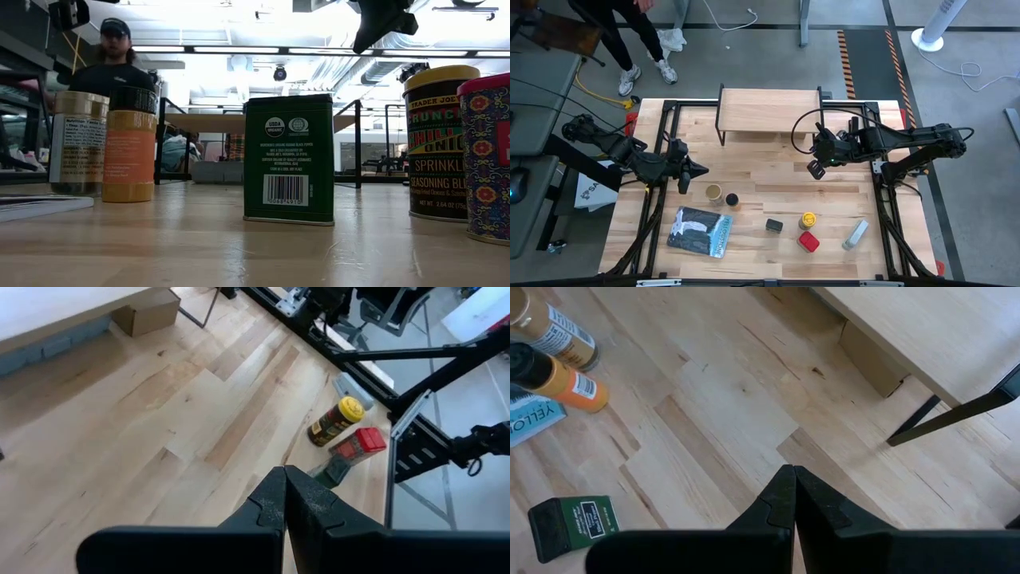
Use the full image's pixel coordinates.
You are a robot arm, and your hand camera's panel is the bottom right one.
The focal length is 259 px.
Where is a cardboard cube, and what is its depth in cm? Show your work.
Location: (873, 362)
Edge pixels: (840, 335), (898, 387)
Size in the image = sqrt((898 - 840)^2 + (387 - 335)^2) = 78 px
Actual size: about 10.1 cm
Distance from the camera = focal length * actual size / size in the image = 259 * 10.1 / 78 = 33.5 cm
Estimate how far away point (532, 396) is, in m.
0.37
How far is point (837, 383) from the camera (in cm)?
34.8
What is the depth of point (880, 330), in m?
0.20
